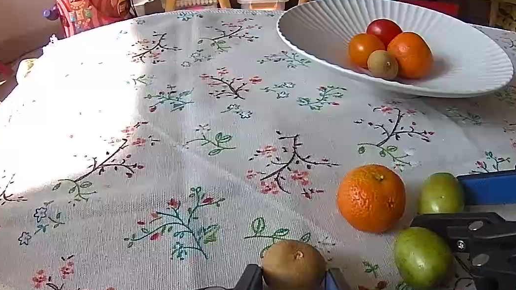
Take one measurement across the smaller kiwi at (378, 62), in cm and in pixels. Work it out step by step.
Real span ≈ 2.6 cm
Endpoints: (367, 59), (398, 69)
Apparent span = √((398 - 367)² + (69 - 59)²) = 33 px
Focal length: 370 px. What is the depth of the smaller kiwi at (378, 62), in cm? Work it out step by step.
Distance from the camera = focal length × real span / apparent span = 370 × 2.6 / 33 = 29.2 cm
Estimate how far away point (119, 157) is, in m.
0.22
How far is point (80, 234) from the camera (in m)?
0.17
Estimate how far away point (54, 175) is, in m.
0.20
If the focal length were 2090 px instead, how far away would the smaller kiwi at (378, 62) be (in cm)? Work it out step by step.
Distance from the camera = focal length × real span / apparent span = 2090 × 2.6 / 33 = 164.7 cm
